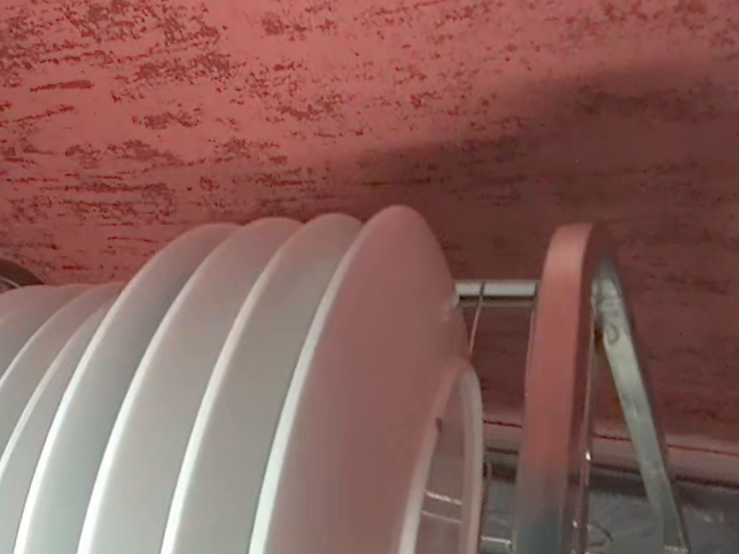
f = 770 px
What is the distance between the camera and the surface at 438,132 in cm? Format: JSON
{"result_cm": 45.2}

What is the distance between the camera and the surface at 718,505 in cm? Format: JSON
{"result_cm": 59.2}

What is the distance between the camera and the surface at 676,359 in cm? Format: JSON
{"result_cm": 55.3}

